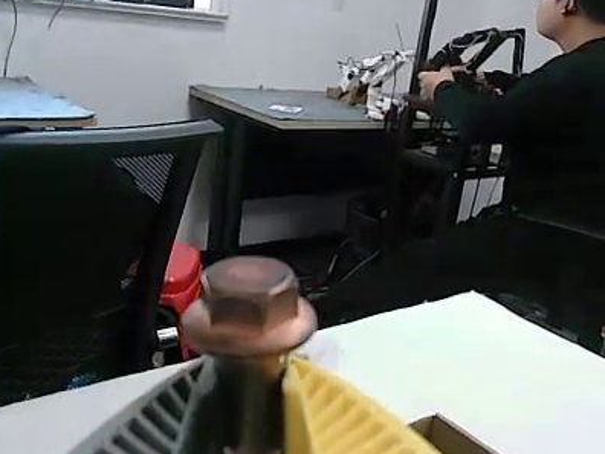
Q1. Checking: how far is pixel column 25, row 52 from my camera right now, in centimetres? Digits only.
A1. 223.2

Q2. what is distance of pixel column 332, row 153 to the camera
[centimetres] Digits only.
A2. 279.5

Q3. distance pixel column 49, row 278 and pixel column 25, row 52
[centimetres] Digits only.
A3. 165.6

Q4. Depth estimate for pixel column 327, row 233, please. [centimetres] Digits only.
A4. 293.1

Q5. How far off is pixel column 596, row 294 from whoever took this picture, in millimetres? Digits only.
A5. 1600

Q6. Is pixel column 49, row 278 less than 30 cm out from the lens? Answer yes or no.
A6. no

